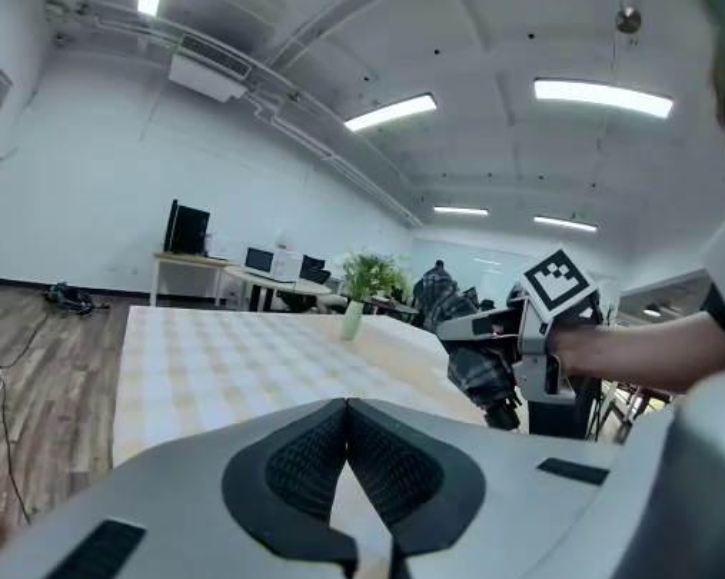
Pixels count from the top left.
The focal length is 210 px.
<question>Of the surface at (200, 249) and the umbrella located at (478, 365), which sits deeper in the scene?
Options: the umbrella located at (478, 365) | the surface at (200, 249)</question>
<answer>the surface at (200, 249)</answer>
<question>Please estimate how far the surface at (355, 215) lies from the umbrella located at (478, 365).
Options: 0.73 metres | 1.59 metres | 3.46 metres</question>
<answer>3.46 metres</answer>
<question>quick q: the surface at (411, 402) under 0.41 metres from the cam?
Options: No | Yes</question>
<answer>Yes</answer>
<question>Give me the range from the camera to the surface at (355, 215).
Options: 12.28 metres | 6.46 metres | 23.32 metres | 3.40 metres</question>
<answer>3.40 metres</answer>
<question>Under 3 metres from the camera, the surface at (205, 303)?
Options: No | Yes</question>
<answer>Yes</answer>
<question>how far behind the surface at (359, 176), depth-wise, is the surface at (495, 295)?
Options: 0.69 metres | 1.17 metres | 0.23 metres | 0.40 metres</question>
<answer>0.69 metres</answer>
